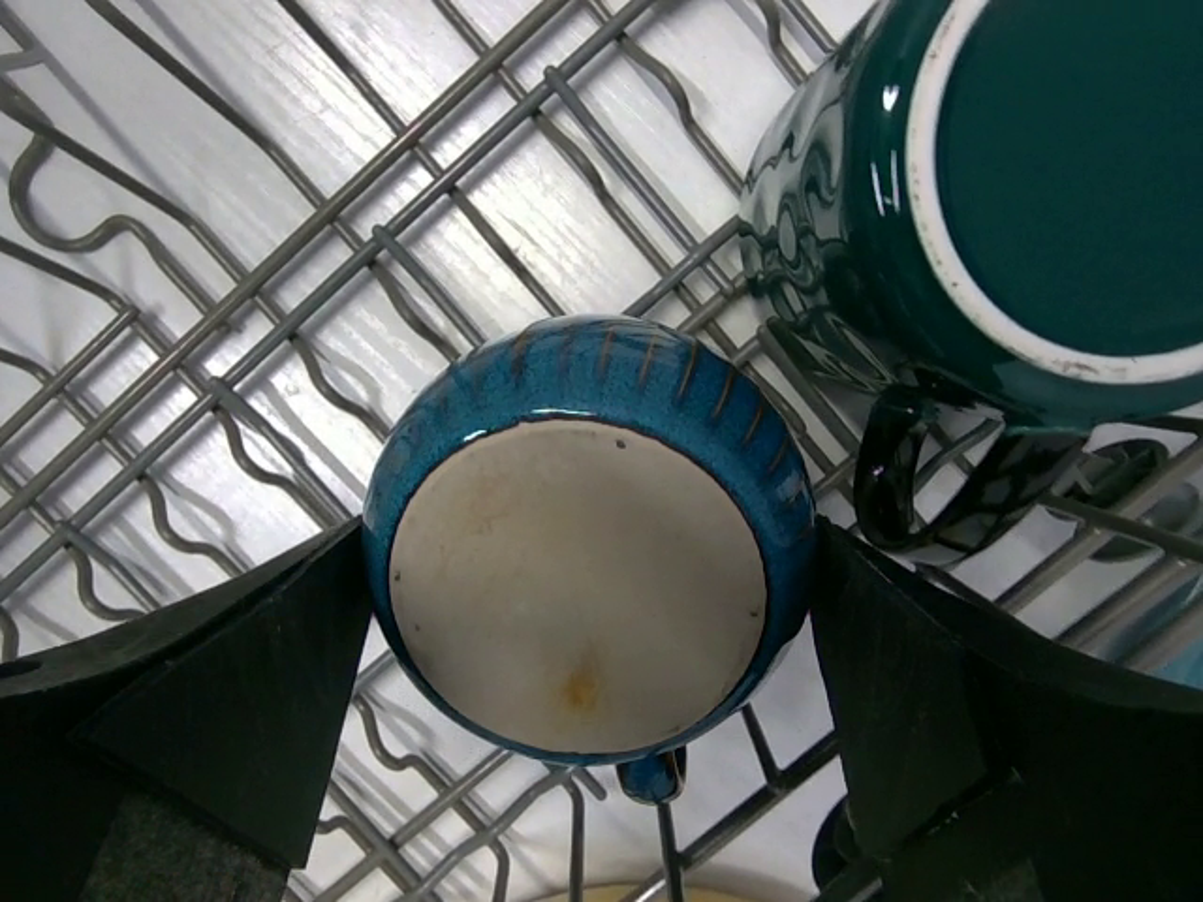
**Question:** Looking at the blue ribbed mug near (x=591, y=502), how wide is it? Report lengths in millimetres. Just the number.
**Answer:** 73

**Question:** Compute the depth of the blue ribbed mug near (x=591, y=502) in camera coordinates. Report lengths in millimetres. Just the number.
**Answer:** 113

**Question:** How far from the camera would you say the dark green mug near (x=970, y=230) is? Report lengths in millimetres. Just the number.
**Answer:** 102

